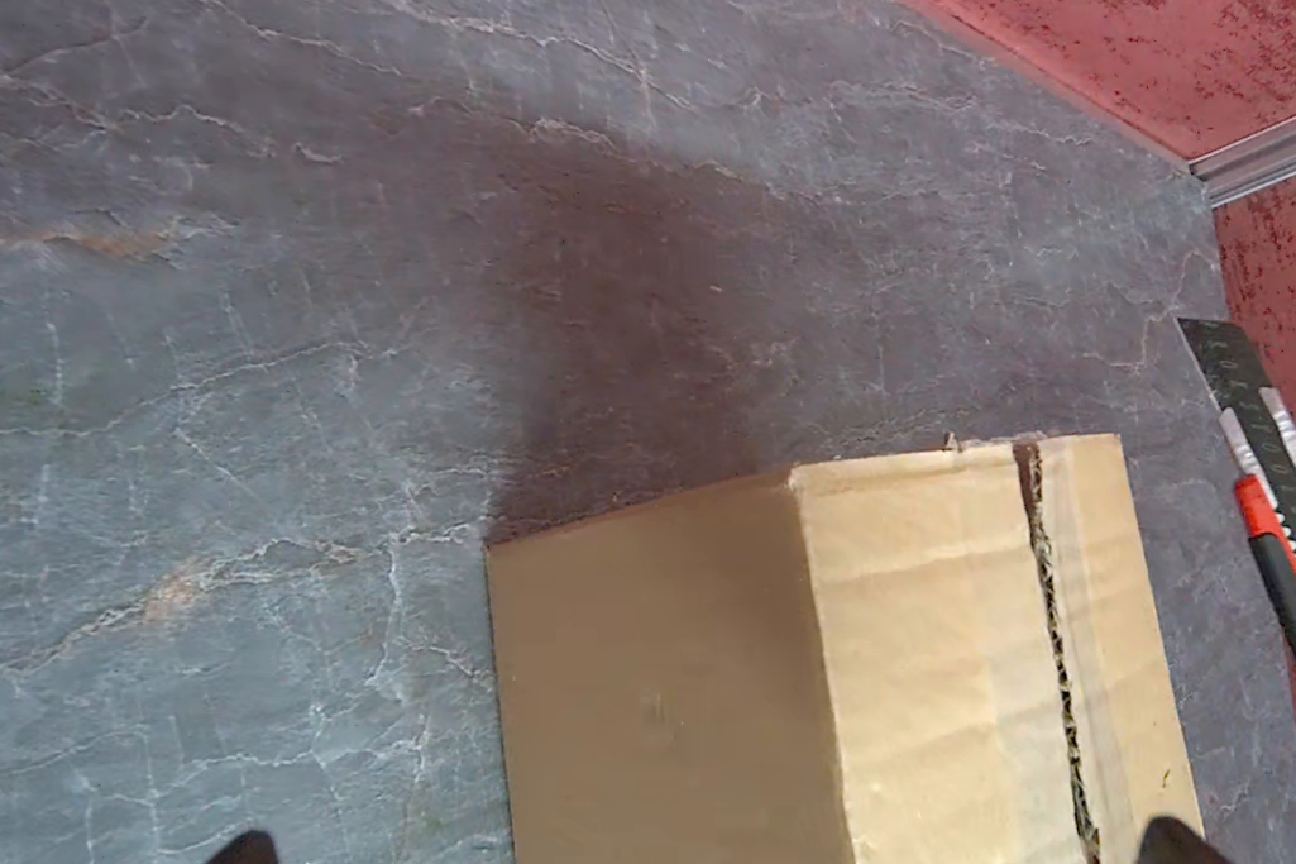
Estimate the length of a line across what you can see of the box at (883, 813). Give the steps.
Real span ≈ 20.1 cm
Opposite edges: (515, 851), (1192, 783)
Apparent span = √((1192 − 515)² + (851 − 783)²) = 680 px
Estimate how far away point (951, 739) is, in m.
0.182
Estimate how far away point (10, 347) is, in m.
0.237
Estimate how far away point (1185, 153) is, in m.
0.767
